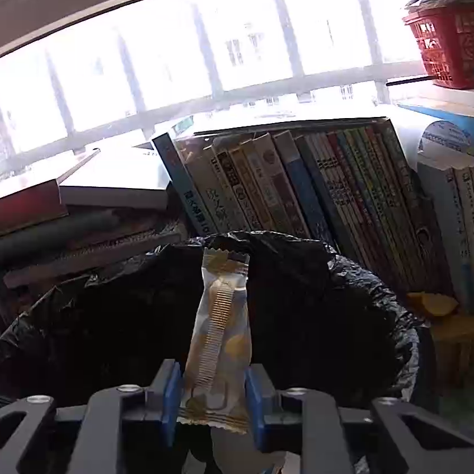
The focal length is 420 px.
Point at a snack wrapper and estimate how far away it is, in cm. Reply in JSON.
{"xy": [220, 339], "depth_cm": 13.3}
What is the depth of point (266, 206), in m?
0.395
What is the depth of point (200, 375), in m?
0.129
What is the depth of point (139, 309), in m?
0.335
